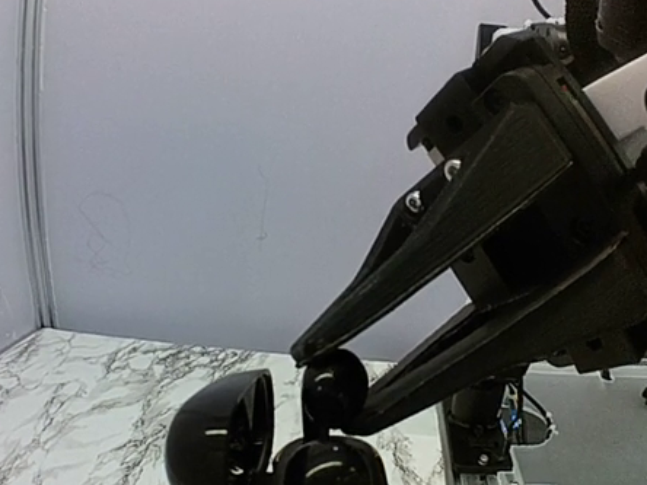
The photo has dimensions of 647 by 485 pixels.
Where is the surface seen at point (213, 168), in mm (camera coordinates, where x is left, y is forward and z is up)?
(175, 771, 120)

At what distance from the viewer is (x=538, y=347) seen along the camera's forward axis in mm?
103

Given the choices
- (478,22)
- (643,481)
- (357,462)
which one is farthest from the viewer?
(478,22)

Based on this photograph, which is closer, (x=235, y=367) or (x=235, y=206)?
(x=235, y=367)

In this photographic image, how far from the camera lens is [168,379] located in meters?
0.659

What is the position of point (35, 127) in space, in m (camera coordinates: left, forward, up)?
(0.529, 0.792, 0.224)

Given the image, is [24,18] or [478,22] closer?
[478,22]

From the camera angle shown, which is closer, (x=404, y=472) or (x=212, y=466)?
(x=212, y=466)

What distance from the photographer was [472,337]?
10.8cm

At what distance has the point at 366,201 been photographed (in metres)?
0.747

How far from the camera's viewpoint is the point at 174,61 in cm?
74.3

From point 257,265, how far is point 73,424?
0.382 meters

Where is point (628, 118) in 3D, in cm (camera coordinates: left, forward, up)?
(-8.3, 11.5, 3.6)

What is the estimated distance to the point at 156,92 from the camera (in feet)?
2.482

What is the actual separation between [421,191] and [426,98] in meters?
0.603

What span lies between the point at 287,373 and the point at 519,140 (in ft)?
2.070

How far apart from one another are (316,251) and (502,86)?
66.0 cm

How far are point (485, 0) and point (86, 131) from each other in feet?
2.260

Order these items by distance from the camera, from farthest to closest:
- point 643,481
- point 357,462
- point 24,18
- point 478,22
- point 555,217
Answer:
point 24,18 → point 478,22 → point 643,481 → point 555,217 → point 357,462

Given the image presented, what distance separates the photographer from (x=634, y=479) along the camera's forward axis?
0.435 m

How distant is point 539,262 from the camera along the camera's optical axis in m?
0.138

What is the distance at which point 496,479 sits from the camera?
460mm

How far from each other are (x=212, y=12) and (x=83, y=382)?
1.959 ft
